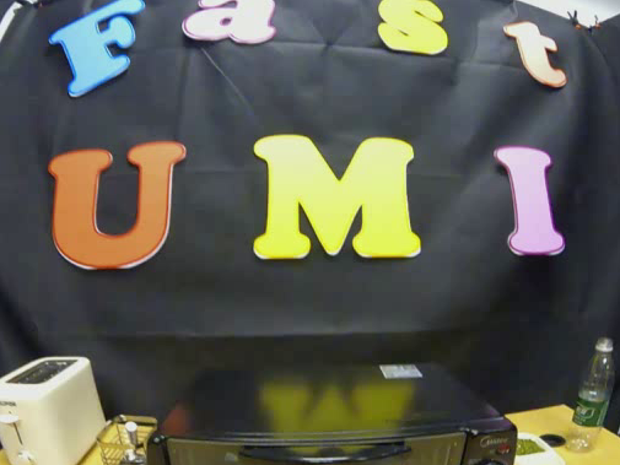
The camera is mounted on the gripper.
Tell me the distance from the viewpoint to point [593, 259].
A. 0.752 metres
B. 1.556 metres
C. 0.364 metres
A. 0.752 metres
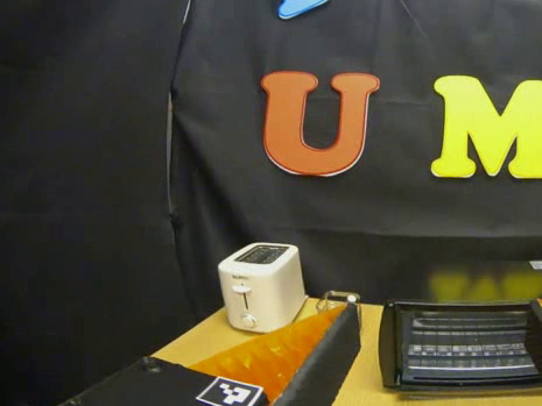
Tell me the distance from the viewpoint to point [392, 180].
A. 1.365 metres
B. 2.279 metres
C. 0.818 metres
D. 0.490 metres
C. 0.818 metres
